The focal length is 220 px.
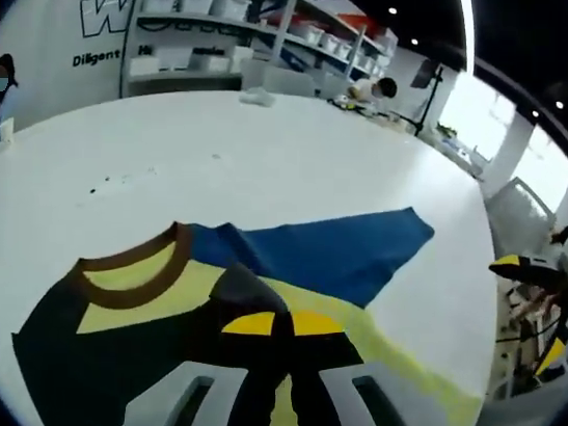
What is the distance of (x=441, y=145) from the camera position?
90.96 inches

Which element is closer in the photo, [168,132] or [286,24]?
[168,132]

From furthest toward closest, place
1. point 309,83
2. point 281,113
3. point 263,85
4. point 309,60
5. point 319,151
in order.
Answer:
1. point 309,60
2. point 309,83
3. point 263,85
4. point 281,113
5. point 319,151

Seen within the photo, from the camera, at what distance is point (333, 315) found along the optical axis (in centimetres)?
19.7

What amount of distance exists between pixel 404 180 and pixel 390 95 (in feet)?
5.86

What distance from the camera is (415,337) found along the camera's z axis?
0.19m

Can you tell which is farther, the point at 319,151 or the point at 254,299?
the point at 319,151

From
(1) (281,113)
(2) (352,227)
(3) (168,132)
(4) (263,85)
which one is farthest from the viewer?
(4) (263,85)

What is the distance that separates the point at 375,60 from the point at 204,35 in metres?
3.45

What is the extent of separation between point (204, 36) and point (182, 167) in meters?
2.50

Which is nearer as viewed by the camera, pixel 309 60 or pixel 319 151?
pixel 319 151

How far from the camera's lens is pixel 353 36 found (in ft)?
8.88

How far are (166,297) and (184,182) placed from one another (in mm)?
185

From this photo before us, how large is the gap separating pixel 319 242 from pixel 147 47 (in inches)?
99.27

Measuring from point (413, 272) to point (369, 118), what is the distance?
4.113ft

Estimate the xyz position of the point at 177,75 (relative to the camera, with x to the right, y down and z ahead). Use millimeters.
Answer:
(-934, -1187, 1476)

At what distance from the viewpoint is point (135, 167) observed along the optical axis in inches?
11.70

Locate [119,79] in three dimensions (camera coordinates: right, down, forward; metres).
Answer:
(-1.657, -1.330, 1.439)

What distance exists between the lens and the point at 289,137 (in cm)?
54.9

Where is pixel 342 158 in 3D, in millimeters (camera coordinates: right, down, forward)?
(146, -137, 532)

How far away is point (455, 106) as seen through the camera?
143.49 inches

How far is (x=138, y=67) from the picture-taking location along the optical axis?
1.18 metres

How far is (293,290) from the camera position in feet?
0.69
